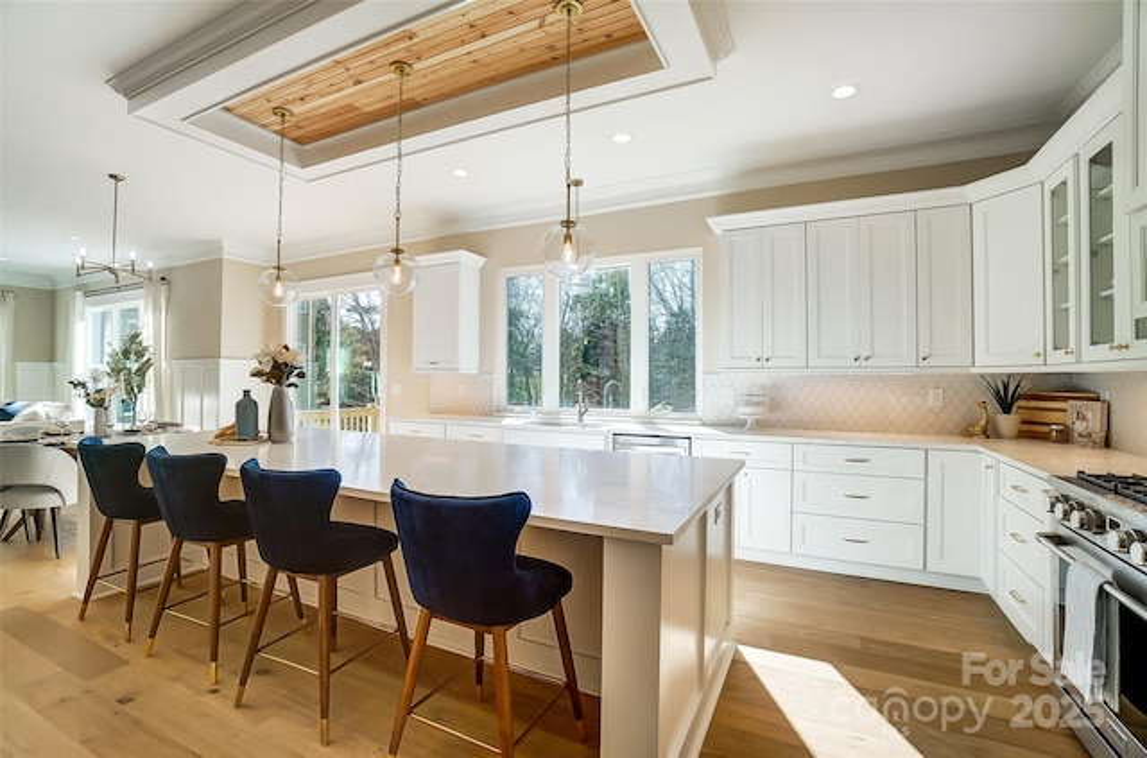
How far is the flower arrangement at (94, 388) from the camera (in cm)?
359.2
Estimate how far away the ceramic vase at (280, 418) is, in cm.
300.8
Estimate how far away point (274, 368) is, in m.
2.986
